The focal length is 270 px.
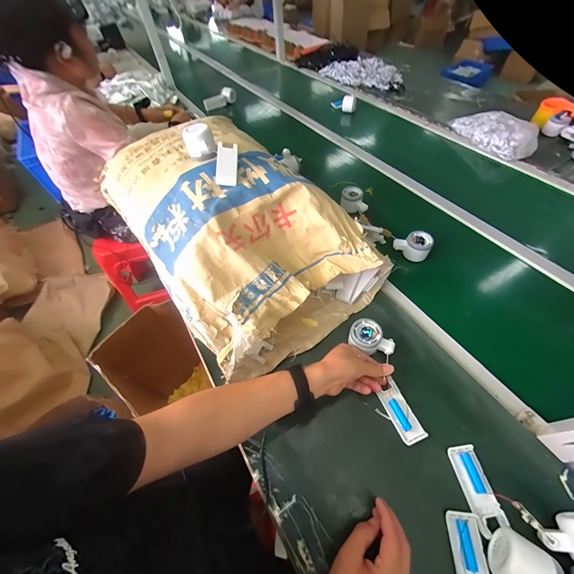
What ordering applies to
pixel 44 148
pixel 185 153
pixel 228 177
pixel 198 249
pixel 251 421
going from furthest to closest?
1. pixel 44 148
2. pixel 185 153
3. pixel 228 177
4. pixel 198 249
5. pixel 251 421

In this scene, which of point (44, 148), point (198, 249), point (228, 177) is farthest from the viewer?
point (44, 148)

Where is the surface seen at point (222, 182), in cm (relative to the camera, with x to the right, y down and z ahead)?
(-12.5, -20.3, 51.4)

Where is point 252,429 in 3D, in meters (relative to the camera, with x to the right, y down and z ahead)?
(-0.049, 0.201, 0.373)

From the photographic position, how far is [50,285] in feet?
5.984

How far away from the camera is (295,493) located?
0.409 m

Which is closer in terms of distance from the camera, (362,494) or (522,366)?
(362,494)

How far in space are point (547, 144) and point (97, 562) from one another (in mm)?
1526

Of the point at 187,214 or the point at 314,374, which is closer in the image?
the point at 314,374

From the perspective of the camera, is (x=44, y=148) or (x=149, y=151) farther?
(x=44, y=148)

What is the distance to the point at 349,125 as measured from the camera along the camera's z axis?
4.275ft

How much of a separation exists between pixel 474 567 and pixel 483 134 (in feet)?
3.876

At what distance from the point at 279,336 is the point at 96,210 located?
41.17 inches

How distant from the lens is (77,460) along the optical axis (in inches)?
9.73

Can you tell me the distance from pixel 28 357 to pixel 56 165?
0.971m

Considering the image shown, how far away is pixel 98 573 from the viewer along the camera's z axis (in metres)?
0.224

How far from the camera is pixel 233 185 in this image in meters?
0.520

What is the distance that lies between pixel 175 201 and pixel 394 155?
1152 millimetres

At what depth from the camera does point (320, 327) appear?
568 mm

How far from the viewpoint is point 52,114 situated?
2.838 ft

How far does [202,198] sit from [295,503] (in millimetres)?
528

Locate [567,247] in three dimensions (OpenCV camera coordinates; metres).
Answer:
(0.918, -0.129, 0.869)

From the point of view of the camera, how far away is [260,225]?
51.0cm
